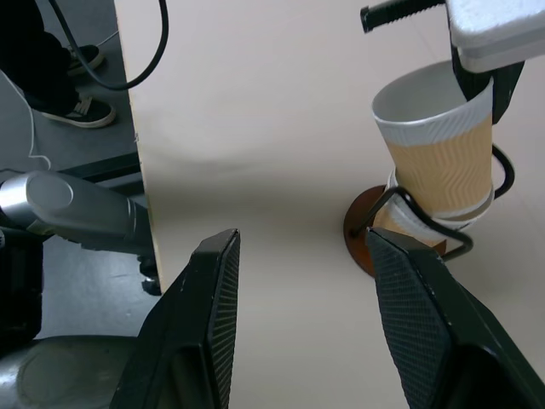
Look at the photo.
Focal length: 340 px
### Could you estimate how far the spot at pixel (x=262, y=200) is from the camera?
0.361 m

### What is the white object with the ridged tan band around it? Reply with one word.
Cup

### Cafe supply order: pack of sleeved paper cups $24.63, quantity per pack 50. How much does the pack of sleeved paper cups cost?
The pack of sleeved paper cups costs $24.63.

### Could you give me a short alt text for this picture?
A robot gripper holds a paper cup at a wire holder on a pale table, with a person's feet visible on the floor.

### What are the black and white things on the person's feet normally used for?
Protecting the feet while walking

